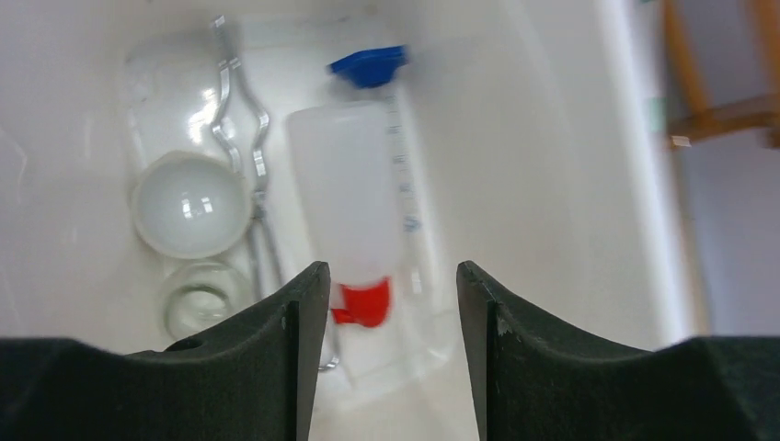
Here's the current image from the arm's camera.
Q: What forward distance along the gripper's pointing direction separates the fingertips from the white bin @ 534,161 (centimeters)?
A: 6.5
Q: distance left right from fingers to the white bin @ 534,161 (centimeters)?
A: right by 6.9
